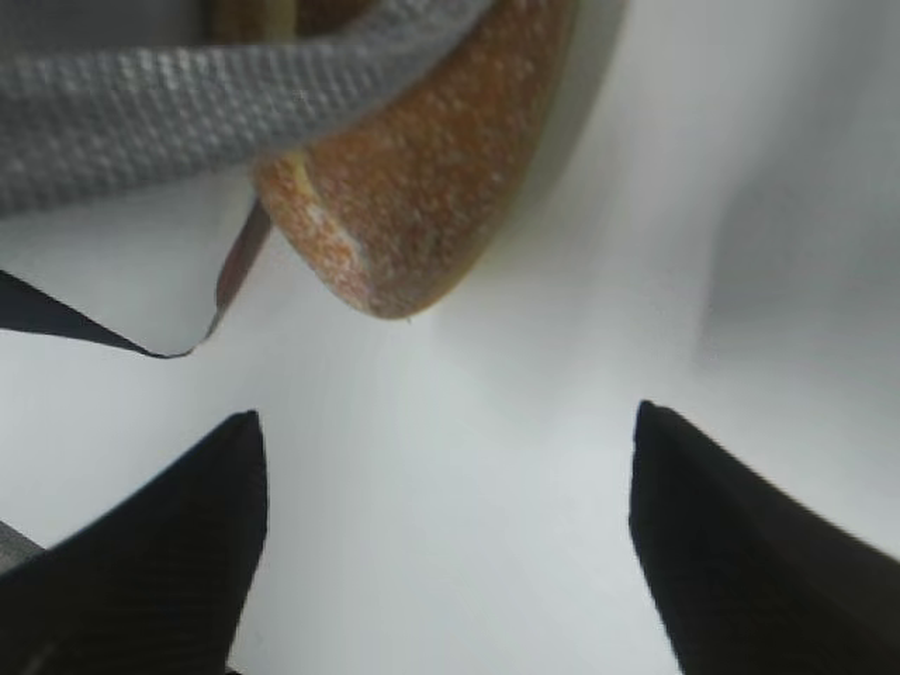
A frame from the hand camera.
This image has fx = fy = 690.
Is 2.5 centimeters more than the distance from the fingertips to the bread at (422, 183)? no
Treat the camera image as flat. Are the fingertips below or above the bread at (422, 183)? below
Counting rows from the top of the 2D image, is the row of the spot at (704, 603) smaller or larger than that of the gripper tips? larger
